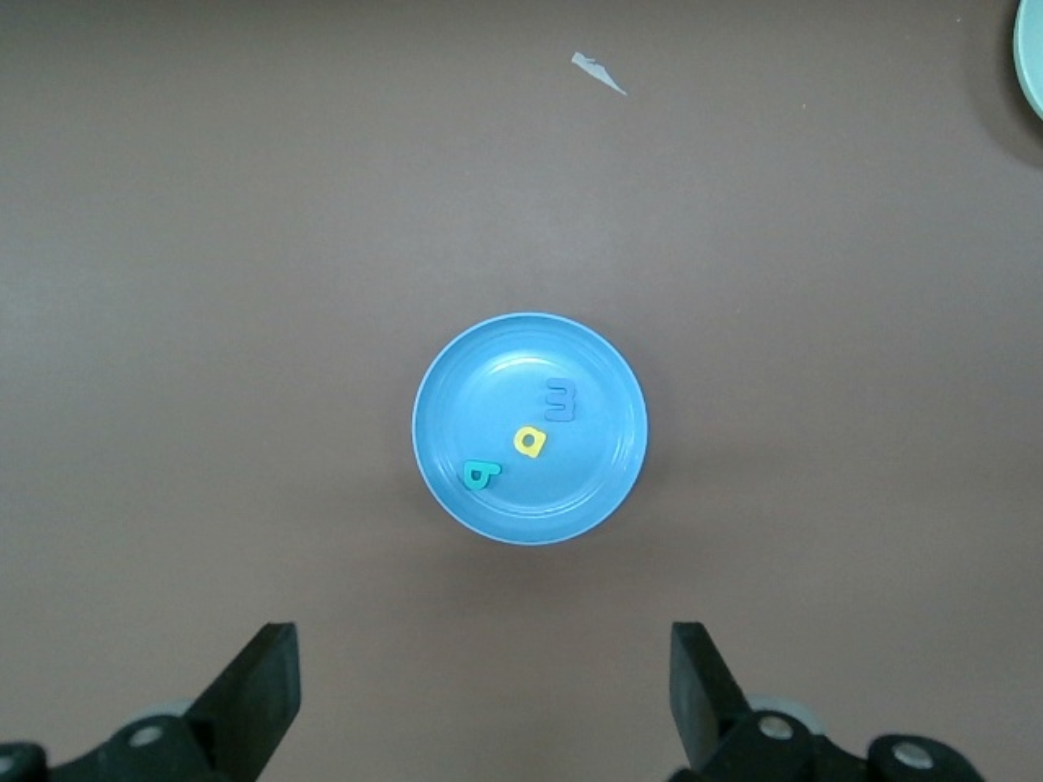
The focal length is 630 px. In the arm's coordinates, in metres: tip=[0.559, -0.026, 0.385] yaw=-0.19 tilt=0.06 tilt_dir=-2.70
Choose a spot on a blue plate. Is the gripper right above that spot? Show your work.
Blue plate: at (530, 419)
Going straight down, the gripper lands at: (537, 414)
Gap right in the picture ~ -0.006 m
Gap up in the picture ~ -0.004 m
Picture right, in the arm's axes = (cos(yaw), sin(yaw)) = (cos(-0.19), sin(-0.19)) = (0.982, -0.189)
Picture up, in the arm's axes = (-sin(yaw), cos(yaw)) = (0.189, 0.982)
Move = gap right * picture right + gap up * picture up = -0.006 * (0.982, -0.189) + (-0.004) * (0.189, 0.982) = (-0.007, -0.003) m
Goal = tip + move = (0.559, -0.026) + (-0.007, -0.003) = (0.552, -0.029) m
Distance to move = sqrt((-0.007)**2 + (-0.003)**2) = 0.008 m
Lined up (within 0.02 m)? 0.008 < 0.02, so yes
